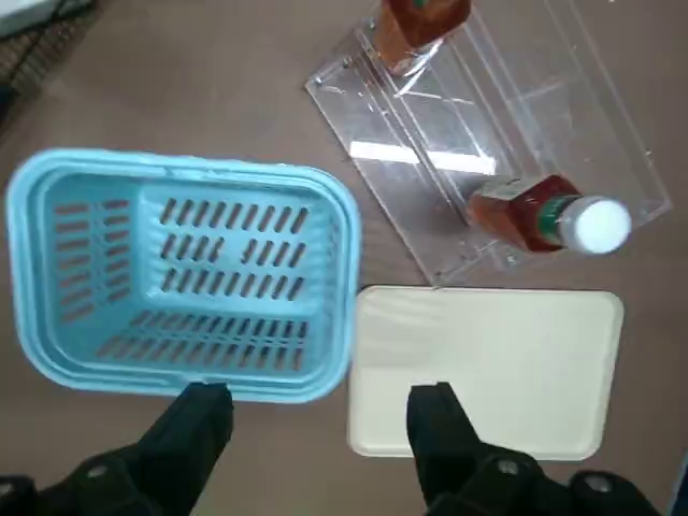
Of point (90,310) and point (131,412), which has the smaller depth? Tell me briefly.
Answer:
Point (90,310) is the nearer one.
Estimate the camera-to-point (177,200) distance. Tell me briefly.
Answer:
Point (177,200) sits about 0.548 metres away.
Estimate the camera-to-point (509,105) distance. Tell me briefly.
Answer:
Its depth is about 0.528 metres.
